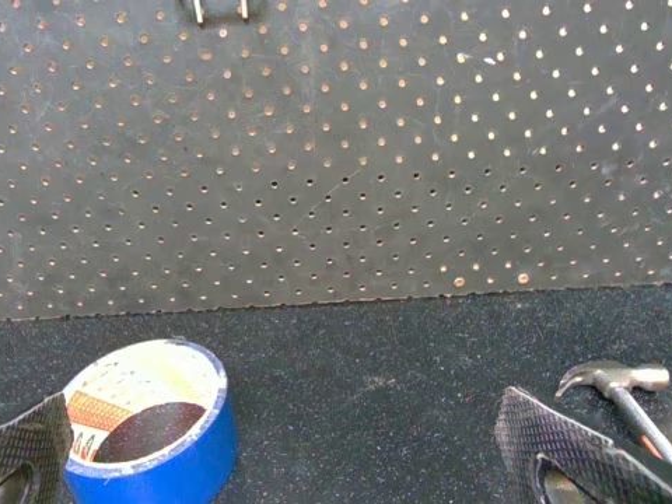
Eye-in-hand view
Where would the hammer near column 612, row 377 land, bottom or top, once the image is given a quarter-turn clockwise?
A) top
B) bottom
B
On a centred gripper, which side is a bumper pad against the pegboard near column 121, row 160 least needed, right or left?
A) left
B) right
B
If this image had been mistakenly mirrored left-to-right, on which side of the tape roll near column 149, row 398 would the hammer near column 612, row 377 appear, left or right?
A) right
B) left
B
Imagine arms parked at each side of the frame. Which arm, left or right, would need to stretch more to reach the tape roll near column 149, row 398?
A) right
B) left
A
